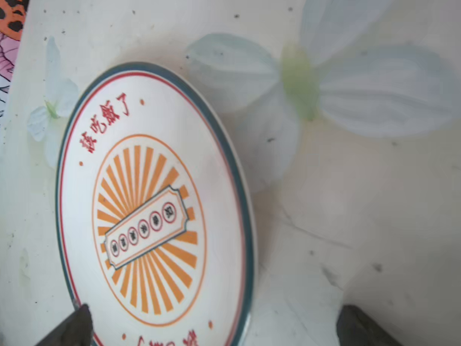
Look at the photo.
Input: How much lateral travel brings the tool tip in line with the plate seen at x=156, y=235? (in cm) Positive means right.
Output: -3.4
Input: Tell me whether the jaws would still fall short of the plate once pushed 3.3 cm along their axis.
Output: yes
